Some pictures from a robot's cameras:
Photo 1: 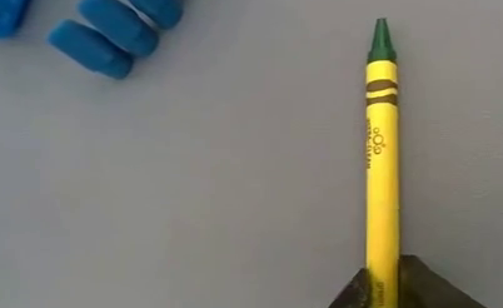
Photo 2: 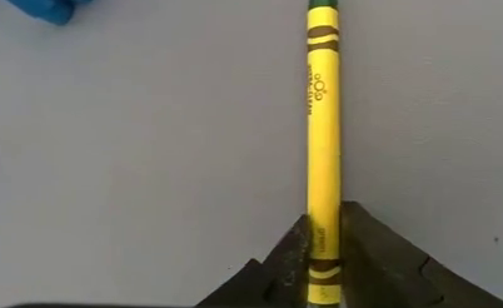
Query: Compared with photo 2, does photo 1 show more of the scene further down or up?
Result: Up
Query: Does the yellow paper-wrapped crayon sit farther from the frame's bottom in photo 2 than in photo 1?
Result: Yes
